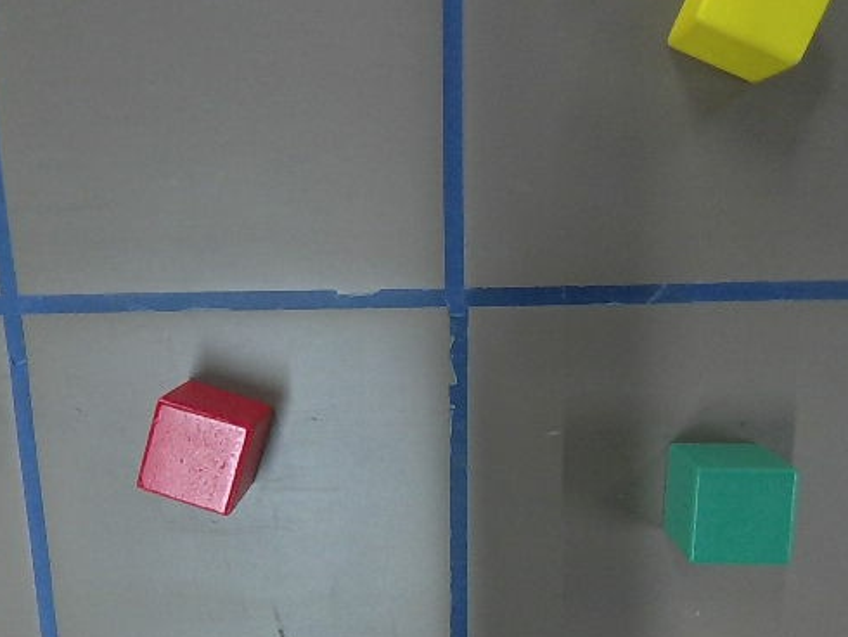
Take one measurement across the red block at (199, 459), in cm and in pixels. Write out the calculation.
True size ≈ 6.4 cm
Opposite edges: (186, 503), (222, 389)
Size in the image = √((222 - 186)² + (503 - 389)²) = 120 px
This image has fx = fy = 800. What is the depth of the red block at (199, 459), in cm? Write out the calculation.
Depth = focal length × true size / size in the image = 800 × 6.4 / 120 = 42.7 cm
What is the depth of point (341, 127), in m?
0.404
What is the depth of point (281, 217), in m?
0.415
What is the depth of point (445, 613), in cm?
45.8
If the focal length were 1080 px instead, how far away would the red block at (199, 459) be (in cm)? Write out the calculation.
Depth = focal length × true size / size in the image = 1080 × 6.4 / 120 = 57.6 cm
